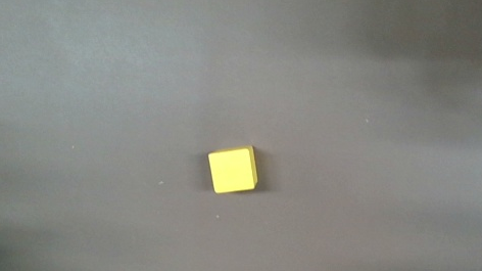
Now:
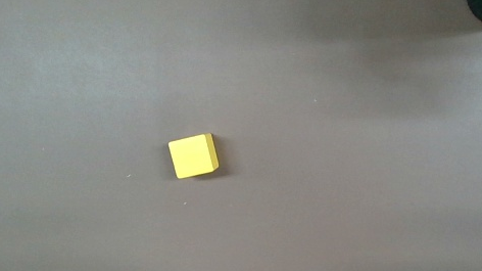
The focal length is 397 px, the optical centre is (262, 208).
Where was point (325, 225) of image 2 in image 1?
[363, 251]
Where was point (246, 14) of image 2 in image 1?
[302, 23]
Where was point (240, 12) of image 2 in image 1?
[296, 20]
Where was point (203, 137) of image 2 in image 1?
[246, 152]
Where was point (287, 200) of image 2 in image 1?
[326, 223]
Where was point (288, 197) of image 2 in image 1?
[327, 219]
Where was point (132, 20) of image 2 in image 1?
[178, 19]
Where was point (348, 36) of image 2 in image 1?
[410, 55]
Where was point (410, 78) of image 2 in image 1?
[470, 105]
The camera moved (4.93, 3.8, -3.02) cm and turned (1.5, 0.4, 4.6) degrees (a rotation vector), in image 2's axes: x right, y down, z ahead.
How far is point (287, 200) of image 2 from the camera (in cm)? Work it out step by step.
Same point in image 1: (326, 223)
Lens distortion: small
Without the rotation = (326, 223) rotated by (-1.5, -0.4, -4.6) degrees = (325, 228)
Parallax in x = 325 - 287 = 38 px
Pixels from centre = 325 - 262 = 63 px
Depth = (focal length × move right - pixels from centre × move ahead) / parallax = (397 × 4.93 - 63 × (-3.02)) / 38 = (1957.21 - (-190.26)) / 38 = 2147.47 / 38 = 56.5 cm
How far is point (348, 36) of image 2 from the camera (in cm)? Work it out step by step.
Same point in image 1: (410, 55)
Lens distortion: small
Without the rotation = (410, 55) rotated by (-1.5, -0.4, -4.6) degrees = (393, 56)
Parallax in x = 393 - 348 = 45 px
Pixels from centre = 393 - 262 = 131 px
Depth = (focal length × move right - pixels from centre × move ahead) / parallax = (397 × 4.93 - 131 × (-3.02)) / 45 = (1957.21 - (-395.62)) / 45 = 2352.83 / 45 = 52.3 cm
